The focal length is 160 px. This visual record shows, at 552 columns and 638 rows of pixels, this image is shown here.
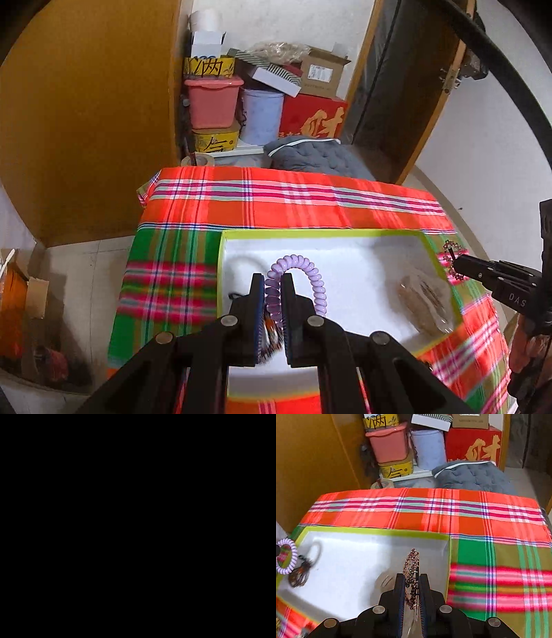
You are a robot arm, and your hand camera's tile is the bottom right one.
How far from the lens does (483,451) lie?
0.914m

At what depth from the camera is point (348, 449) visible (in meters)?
0.614

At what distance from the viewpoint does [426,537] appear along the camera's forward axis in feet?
0.717

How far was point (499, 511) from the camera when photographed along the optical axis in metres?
0.267

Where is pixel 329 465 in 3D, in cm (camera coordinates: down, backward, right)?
(-28.9, -61.8, -38.3)

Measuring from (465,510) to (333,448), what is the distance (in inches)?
23.87

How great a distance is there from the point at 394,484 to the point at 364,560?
0.784 meters

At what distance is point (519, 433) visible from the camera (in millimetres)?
1094

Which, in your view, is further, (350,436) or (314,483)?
(314,483)

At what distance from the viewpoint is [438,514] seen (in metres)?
0.281

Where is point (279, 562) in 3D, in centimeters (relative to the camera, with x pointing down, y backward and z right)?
(7.7, -25.7, -30.9)

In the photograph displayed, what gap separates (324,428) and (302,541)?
0.511 metres

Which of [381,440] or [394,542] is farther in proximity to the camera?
[381,440]

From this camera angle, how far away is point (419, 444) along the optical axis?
33.03 inches

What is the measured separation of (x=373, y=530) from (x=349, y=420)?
0.679m

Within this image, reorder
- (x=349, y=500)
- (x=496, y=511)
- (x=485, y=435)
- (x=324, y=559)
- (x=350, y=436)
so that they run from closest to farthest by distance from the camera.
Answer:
(x=324, y=559) < (x=496, y=511) < (x=349, y=500) < (x=350, y=436) < (x=485, y=435)

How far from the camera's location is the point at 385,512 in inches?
11.98

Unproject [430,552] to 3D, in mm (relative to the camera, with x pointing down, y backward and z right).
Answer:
(37, -226, 24)

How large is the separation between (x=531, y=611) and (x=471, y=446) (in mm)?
1007

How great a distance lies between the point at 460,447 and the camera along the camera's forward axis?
902 millimetres

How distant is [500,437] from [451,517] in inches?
37.78

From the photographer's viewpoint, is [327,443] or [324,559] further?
[327,443]

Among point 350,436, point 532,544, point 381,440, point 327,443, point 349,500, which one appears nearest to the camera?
point 532,544
